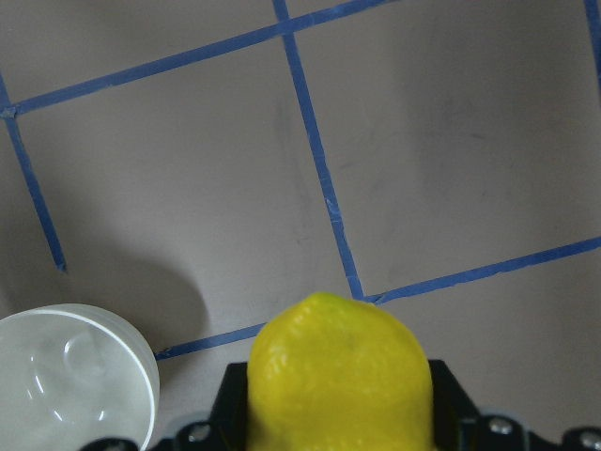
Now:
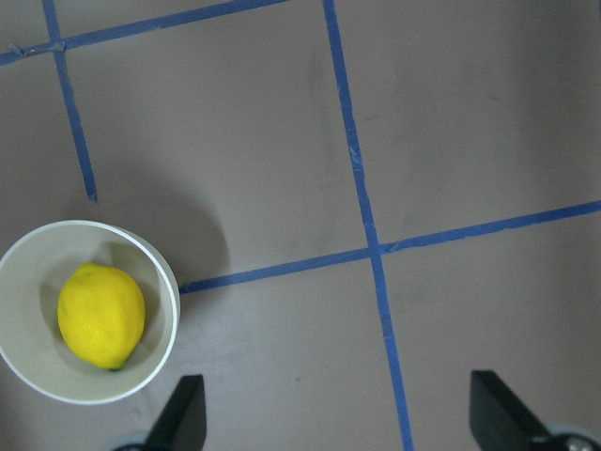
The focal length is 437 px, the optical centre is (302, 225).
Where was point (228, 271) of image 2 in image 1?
[209, 333]
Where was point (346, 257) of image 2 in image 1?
hidden
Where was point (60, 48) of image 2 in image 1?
[11, 114]
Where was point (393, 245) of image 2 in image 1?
[380, 297]
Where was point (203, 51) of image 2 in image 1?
[161, 107]
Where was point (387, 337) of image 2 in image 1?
hidden
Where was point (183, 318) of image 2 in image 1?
[167, 384]
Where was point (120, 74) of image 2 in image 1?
[76, 138]
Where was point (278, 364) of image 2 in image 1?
hidden
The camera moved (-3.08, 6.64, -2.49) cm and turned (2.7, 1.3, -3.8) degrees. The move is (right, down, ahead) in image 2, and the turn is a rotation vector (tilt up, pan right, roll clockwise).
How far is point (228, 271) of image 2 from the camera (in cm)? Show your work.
Match in image 1: (209, 333)
Lens distortion: small
Corrected for the turn = (209, 333) rotated by (-2.7, -1.3, 3.8) degrees = (190, 349)
Shift in y = 349 - 271 = 78 px
Pixels from centre = 349 - 225 = 124 px
Depth = (focal length × move down - pixels from centre × move ahead) / shift = (437 × 6.64 - 124 × (-2.49)) / 78 = (2901.68 - (-308.76)) / 78 = 3210.44 / 78 = 41.2 cm
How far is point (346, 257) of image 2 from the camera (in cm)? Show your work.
Match in image 1: hidden, so can't triangulate
Depth by eye ≈ 40.8 cm
